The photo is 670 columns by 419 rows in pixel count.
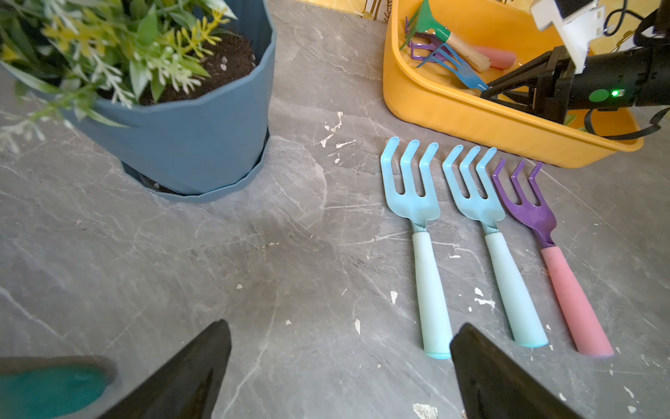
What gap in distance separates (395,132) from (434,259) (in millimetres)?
163

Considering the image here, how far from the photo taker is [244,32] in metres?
0.185

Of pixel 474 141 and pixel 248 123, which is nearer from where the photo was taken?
pixel 248 123

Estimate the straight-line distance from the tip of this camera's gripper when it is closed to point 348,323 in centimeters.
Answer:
12.0

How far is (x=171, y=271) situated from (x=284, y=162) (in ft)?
0.450

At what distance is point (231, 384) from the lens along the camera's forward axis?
171mm

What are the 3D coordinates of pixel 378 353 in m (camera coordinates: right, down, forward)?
(0.035, 0.120, 0.200)

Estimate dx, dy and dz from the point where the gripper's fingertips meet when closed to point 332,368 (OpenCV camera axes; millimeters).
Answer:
(-4, 74, 93)

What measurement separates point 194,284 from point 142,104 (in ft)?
0.450

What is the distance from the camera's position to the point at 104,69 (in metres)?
0.089

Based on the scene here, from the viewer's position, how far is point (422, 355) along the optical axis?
207mm

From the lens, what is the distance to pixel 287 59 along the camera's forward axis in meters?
0.322

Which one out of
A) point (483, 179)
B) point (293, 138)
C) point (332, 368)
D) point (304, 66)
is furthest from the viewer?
point (304, 66)

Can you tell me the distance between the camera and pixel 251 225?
0.221 metres

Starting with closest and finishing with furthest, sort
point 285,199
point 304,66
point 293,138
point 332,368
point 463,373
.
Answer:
point 463,373 → point 332,368 → point 285,199 → point 293,138 → point 304,66

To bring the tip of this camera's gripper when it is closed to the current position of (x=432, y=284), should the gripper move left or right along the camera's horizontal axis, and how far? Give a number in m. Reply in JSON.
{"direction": "right", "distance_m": 0.088}

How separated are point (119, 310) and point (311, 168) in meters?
0.194

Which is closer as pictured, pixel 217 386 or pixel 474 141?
pixel 217 386

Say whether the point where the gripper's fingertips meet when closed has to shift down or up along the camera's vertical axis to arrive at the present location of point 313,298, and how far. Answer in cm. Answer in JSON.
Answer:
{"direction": "down", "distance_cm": 2.9}

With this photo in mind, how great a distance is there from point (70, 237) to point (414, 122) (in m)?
0.367

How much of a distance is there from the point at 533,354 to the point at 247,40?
370 millimetres

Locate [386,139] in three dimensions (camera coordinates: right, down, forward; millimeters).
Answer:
(64, -77, 303)

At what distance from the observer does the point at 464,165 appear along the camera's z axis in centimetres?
30.6

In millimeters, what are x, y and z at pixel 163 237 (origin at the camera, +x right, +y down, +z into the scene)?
(-148, 28, 200)

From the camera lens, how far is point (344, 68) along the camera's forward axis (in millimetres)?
342

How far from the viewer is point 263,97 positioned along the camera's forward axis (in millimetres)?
156
